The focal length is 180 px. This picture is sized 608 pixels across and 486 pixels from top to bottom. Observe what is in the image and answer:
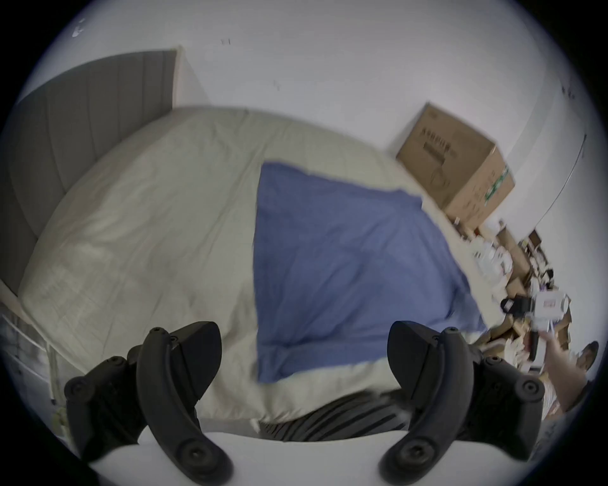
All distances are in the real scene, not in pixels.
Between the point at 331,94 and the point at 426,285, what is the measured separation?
3.434 ft

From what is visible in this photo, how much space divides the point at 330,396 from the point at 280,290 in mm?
168

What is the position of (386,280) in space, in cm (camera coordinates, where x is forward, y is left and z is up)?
(33.5, -16.6, -7.3)

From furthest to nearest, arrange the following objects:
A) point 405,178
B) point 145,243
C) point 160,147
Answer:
point 405,178
point 160,147
point 145,243

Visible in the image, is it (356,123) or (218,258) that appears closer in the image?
(218,258)

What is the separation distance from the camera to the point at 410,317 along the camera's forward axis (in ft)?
0.97

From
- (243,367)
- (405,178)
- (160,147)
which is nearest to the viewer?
(243,367)

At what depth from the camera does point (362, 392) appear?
0.634 ft

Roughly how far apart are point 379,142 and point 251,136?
915 mm

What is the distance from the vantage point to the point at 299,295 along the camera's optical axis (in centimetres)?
26.1

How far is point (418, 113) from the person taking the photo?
0.85 meters

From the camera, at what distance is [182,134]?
1.480ft

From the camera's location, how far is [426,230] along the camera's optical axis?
1.793ft

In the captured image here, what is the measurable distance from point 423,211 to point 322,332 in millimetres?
667

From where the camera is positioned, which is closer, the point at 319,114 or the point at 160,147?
the point at 160,147

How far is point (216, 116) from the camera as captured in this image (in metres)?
0.63

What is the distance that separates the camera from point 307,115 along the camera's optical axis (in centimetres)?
87.9

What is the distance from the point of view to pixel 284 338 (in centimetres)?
21.6

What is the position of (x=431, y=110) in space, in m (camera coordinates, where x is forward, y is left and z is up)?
(0.768, -0.832, 0.873)

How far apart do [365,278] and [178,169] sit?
0.48 meters

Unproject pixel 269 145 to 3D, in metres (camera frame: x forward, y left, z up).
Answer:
(0.537, 0.117, 0.330)

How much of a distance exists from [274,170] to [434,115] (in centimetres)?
114.2

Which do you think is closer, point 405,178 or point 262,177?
point 262,177
